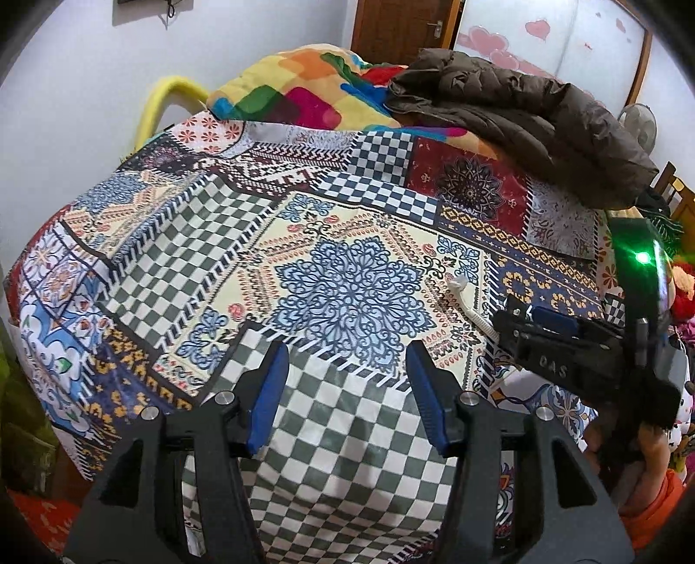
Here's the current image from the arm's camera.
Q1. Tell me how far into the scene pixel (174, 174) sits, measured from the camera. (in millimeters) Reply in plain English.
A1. Pixel (174, 174) lies at roughly 307 mm from the camera.

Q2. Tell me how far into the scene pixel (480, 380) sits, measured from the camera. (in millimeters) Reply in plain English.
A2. Pixel (480, 380) lies at roughly 183 mm from the camera.

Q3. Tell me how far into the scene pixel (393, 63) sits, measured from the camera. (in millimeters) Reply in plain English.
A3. Pixel (393, 63) lies at roughly 1902 mm from the camera.

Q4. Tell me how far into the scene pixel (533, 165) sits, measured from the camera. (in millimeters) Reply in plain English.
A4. Pixel (533, 165) lies at roughly 317 mm from the camera.

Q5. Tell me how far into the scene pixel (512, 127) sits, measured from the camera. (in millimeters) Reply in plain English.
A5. Pixel (512, 127) lies at roughly 307 mm from the camera.

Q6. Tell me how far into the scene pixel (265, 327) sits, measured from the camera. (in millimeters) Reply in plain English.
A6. Pixel (265, 327) lies at roughly 194 mm from the camera.

